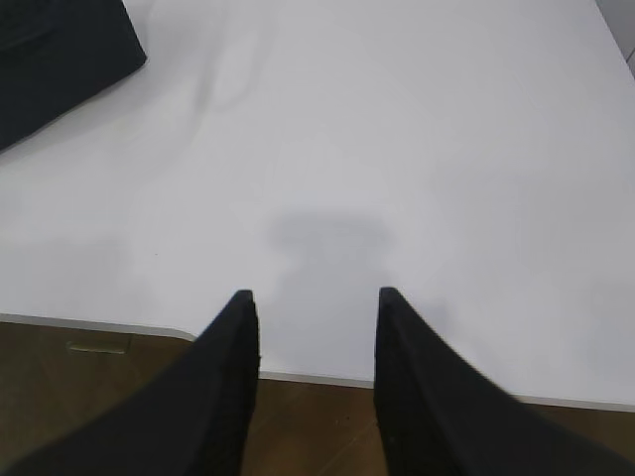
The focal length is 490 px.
| estimated 3D distance, the spot at (136,244) to the spot at (343,438) | 81.6cm. |
| farther target (the spot at (341,337), the spot at (343,438)) | The spot at (343,438). |
| the spot at (507,24) distance from viewpoint | 62.2cm. |
| the spot at (136,244) depth value | 40.3cm. |
| farther of the spot at (190,446) and the spot at (97,296) | The spot at (97,296). |
| the spot at (371,355) distance from lens | 36.2cm. |
